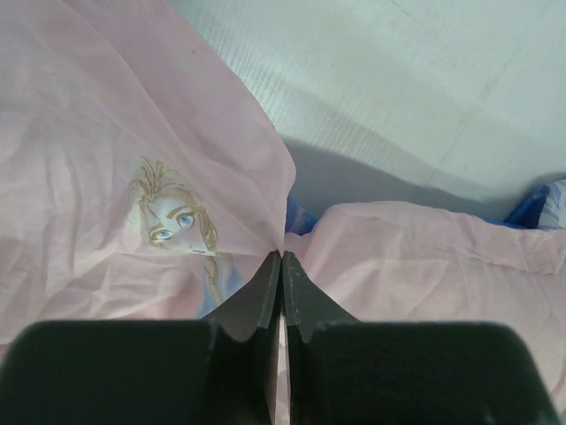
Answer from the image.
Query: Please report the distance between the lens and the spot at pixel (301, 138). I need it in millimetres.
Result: 274 millimetres
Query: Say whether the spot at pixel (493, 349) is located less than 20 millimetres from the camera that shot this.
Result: No
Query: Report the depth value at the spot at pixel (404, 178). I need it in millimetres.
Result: 333 millimetres
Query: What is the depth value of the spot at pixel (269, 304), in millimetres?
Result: 88 millimetres
